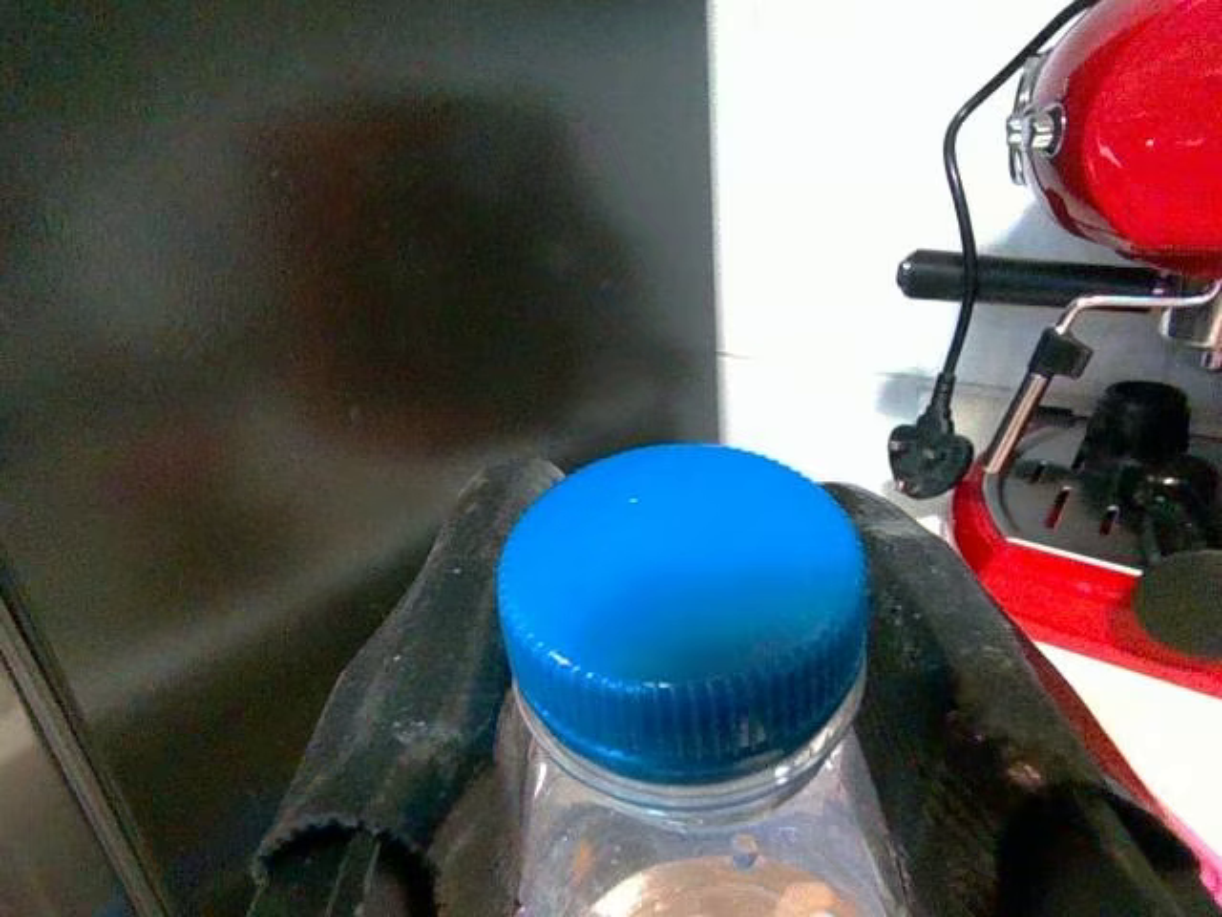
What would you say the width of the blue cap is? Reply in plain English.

Close to 29 millimeters.

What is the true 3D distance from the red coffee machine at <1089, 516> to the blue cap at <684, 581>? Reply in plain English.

Just about 406 millimeters.

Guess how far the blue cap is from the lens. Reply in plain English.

The depth is 61 millimeters.

